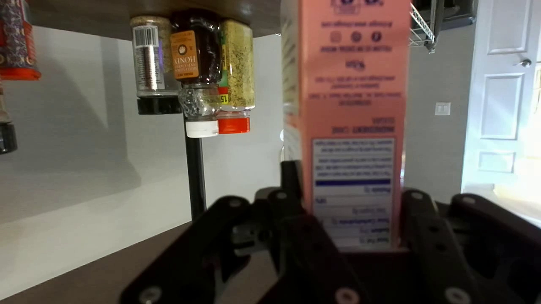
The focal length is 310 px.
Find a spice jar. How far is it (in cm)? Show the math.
Location: (151, 26)
Opposite edges: (134, 66), (171, 63)
Apparent size = sqrt((171 - 134)^2 + (66 - 63)^2) = 37 px
Physical size: about 4.7 cm
Distance from the camera = focal length * physical size / apparent size = 310 * 4.7 / 37 = 39.4 cm
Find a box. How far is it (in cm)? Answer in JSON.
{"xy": [344, 35], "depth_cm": 10.8}
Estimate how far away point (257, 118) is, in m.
0.97
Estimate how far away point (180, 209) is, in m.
0.76
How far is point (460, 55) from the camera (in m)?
2.68
